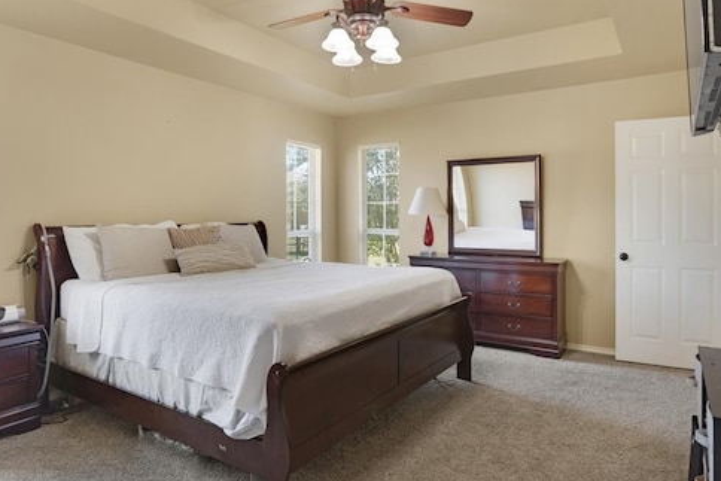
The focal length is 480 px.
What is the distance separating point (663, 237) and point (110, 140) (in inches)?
178

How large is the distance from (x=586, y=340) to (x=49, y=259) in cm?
447

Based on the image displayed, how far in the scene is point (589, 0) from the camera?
132 inches

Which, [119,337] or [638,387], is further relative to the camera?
[638,387]

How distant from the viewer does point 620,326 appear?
13.8 feet

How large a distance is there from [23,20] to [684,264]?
16.9ft

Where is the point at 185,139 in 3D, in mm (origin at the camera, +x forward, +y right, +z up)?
(4236, -1540, 896)

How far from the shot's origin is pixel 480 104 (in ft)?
16.4

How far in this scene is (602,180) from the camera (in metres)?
4.41

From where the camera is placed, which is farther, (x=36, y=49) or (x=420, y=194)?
(x=420, y=194)

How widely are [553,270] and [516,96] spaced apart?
1.80 meters

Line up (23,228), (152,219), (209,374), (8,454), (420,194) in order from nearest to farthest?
(209,374)
(8,454)
(23,228)
(152,219)
(420,194)

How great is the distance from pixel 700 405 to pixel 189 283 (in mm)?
2656

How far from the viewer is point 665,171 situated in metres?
3.96

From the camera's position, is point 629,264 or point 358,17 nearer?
point 358,17

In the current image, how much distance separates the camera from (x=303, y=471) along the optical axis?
2.41 m

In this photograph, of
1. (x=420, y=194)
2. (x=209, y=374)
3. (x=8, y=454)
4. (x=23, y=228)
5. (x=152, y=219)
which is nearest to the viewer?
(x=209, y=374)

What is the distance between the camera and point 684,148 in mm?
3876

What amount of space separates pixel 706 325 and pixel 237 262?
3790mm

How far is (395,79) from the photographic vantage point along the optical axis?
4.77 meters

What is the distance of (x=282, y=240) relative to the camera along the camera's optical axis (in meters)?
5.28

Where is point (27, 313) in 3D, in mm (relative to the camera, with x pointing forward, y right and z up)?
(3321, -2270, -495)

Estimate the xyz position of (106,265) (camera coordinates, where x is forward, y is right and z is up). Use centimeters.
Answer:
(318, -166, -16)
